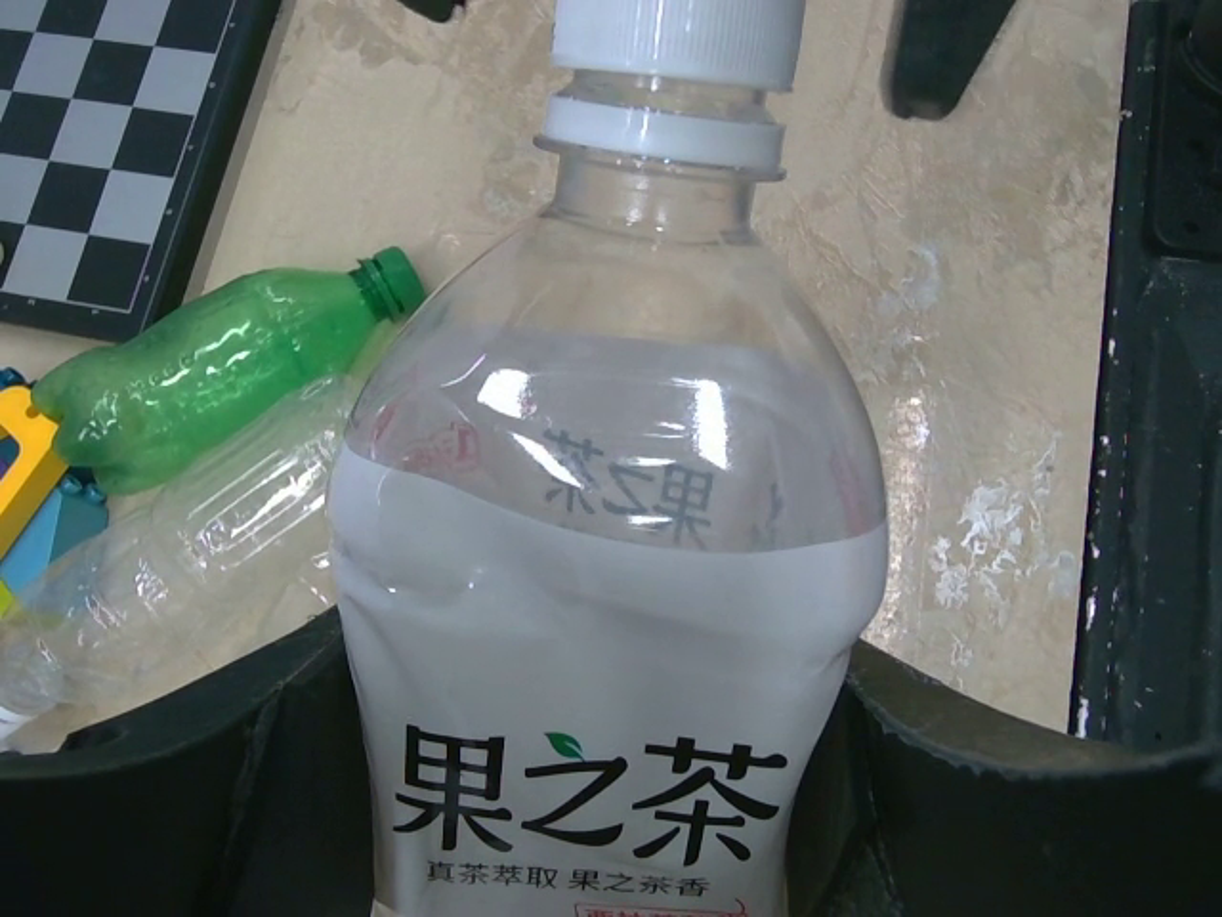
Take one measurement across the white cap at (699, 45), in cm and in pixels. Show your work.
Physical size: about 2.8 cm
Edge pixels: (554, 45), (799, 45)
Apparent size = 799 - 554 = 245 px
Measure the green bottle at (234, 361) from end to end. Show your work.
Physical size: about 16.1 cm
Edge pixels: (58, 450), (415, 272)
Apparent size = sqrt((415 - 58)^2 + (450 - 272)^2) = 399 px
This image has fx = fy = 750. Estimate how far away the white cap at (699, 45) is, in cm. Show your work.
Depth = focal length * physical size / apparent size = 750 * 2.8 / 245 = 8.6 cm
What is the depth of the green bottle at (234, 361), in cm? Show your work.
Depth = focal length * physical size / apparent size = 750 * 16.1 / 399 = 30.3 cm
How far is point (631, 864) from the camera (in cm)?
9.4
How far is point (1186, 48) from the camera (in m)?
0.33
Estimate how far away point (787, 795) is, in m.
0.09
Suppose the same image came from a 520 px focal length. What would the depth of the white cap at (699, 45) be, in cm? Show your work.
Depth = focal length * physical size / apparent size = 520 * 2.8 / 245 = 5.9 cm
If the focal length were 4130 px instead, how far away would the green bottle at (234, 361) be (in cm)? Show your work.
Depth = focal length * physical size / apparent size = 4130 * 16.1 / 399 = 166.6 cm
